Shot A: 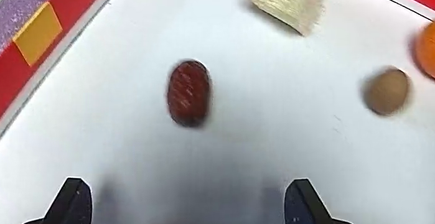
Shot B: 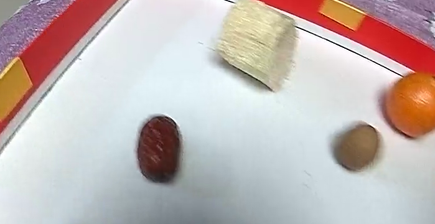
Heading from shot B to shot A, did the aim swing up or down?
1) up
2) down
2
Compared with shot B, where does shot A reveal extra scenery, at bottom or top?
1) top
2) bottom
2
